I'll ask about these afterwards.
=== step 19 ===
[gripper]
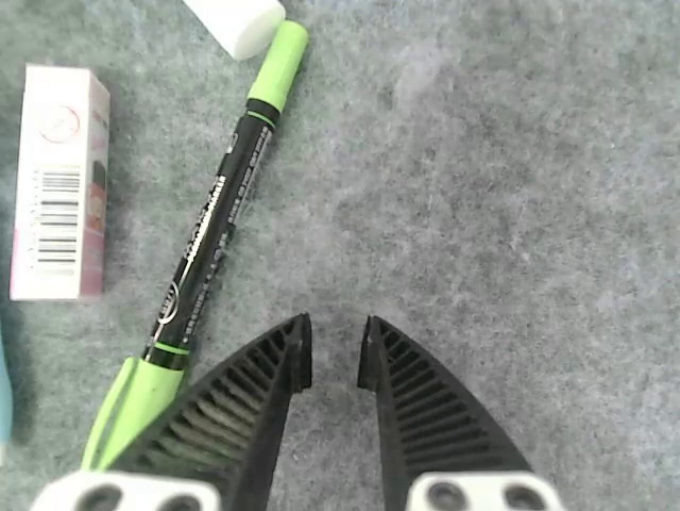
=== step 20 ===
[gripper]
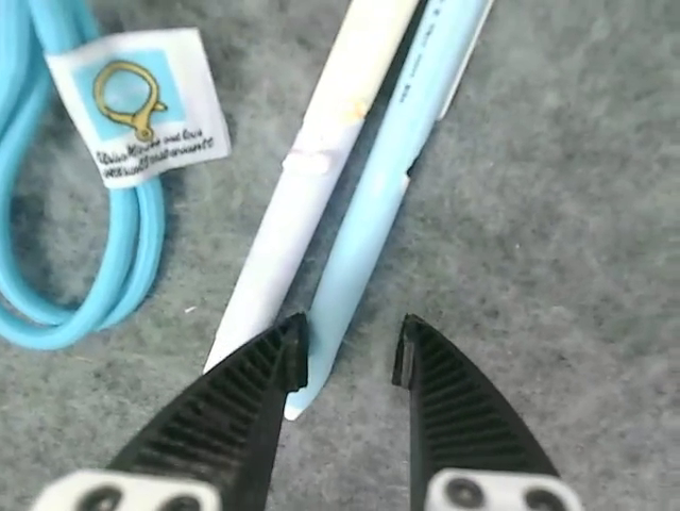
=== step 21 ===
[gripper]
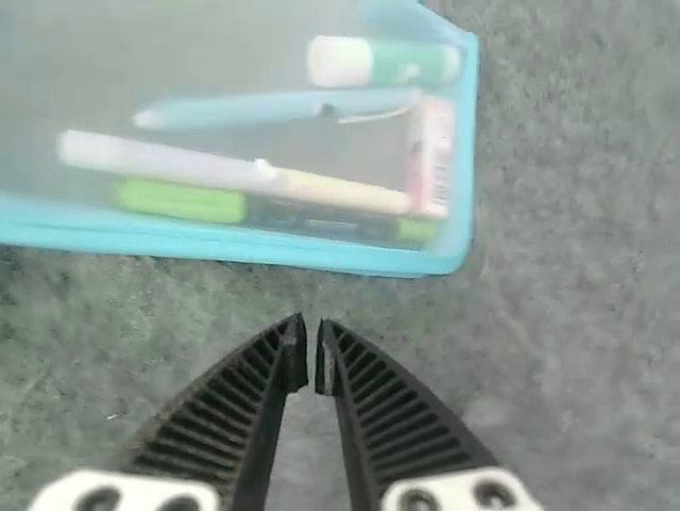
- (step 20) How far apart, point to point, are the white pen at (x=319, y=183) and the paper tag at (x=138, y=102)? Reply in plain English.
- 4.6 centimeters
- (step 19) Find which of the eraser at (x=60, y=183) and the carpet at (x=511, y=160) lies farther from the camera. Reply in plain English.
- The carpet is further away.
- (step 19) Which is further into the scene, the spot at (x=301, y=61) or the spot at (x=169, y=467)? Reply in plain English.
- It's the spot at (x=301, y=61).
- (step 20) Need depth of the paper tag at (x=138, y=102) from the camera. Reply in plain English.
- It's 11.2 centimeters away.
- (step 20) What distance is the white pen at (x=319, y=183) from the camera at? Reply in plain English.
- Close to 11.7 centimeters.
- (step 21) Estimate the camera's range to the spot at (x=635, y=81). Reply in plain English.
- Roughly 30.4 centimeters from the viewpoint.
